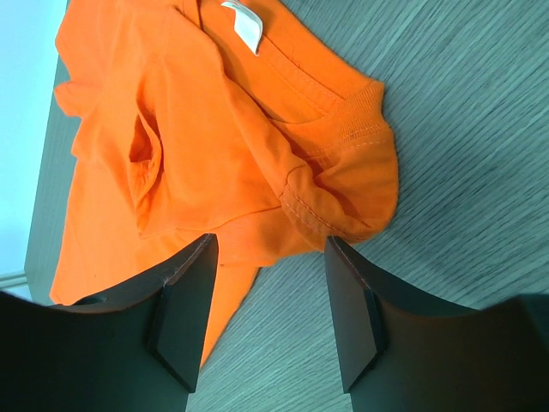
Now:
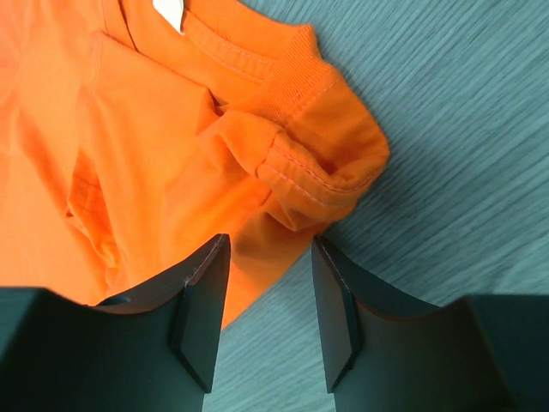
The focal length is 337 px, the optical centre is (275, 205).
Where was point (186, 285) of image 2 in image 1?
on the gripper
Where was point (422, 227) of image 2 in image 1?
hidden
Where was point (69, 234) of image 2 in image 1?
hidden
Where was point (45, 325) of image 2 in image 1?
on the gripper
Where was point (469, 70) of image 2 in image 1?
[474, 215]
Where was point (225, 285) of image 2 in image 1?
on the gripper
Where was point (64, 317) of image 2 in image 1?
on the gripper
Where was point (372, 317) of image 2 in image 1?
on the gripper
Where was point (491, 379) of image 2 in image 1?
on the gripper
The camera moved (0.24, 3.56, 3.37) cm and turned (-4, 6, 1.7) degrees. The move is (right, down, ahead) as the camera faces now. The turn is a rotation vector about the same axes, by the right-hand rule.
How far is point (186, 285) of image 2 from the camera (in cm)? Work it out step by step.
Match in image 1: it moves with the camera, so can't triangulate
Depth by eye ~ 8.8 cm
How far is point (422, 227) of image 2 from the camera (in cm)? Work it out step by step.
Match in image 1: hidden, so can't triangulate
Depth by eye ~ 12.4 cm
